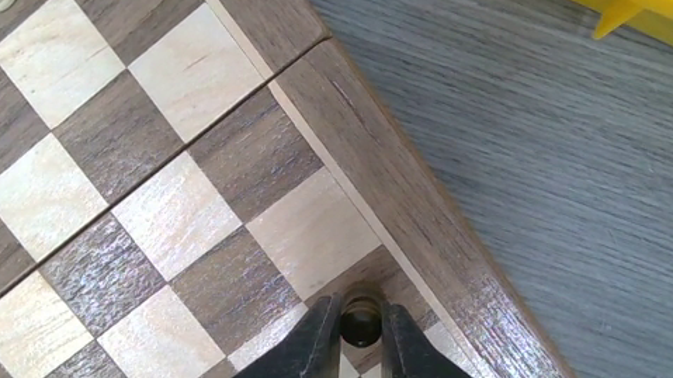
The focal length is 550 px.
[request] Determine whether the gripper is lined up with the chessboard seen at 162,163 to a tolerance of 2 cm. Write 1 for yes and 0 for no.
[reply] 0
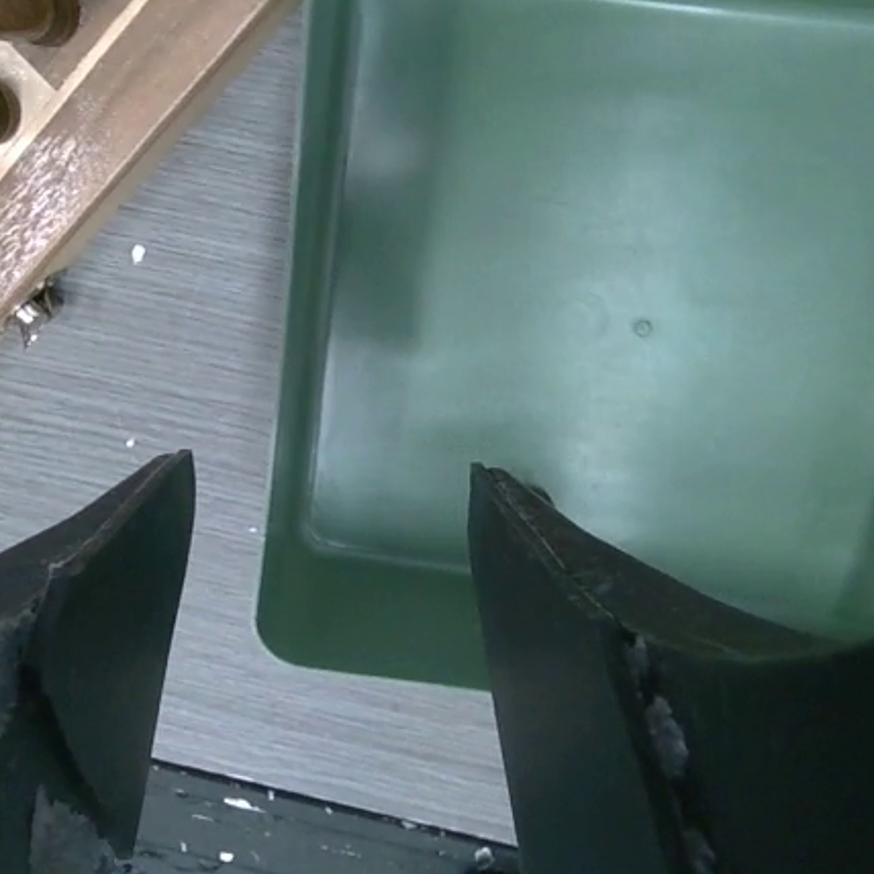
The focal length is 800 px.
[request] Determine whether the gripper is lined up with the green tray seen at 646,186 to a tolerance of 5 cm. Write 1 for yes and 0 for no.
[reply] 0
